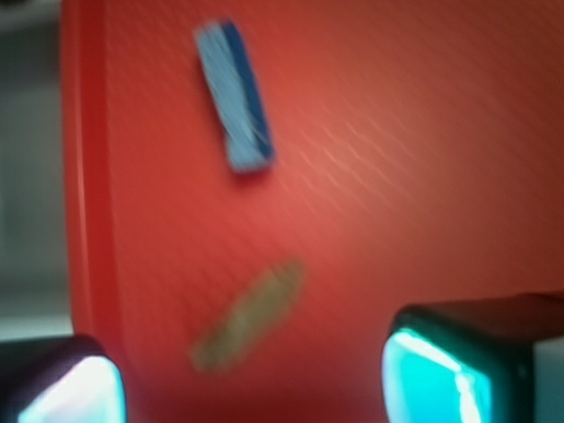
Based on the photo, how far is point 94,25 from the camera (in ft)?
0.609

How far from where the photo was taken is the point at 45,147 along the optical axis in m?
0.187

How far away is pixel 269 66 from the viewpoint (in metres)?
0.189

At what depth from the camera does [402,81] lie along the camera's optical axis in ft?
0.614

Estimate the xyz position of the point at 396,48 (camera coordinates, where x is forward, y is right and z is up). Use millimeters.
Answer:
(189, 59, 84)

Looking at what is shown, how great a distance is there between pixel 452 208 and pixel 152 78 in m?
0.167

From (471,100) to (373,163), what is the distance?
60 millimetres

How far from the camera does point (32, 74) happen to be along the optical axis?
0.627 feet

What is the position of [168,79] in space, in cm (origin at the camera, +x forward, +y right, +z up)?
(18.7, -5.9, 7.0)

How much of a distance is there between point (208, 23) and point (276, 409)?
20.0 cm

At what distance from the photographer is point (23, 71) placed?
0.191 meters

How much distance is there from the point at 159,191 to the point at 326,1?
13.3cm

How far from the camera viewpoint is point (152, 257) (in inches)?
6.97

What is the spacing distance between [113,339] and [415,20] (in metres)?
0.224

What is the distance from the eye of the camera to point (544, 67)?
188 mm

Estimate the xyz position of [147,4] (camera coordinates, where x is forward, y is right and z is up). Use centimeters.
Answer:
(19.2, -7.3, 11.3)

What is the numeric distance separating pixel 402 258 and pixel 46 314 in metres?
0.187

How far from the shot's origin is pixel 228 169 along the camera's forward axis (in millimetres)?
182
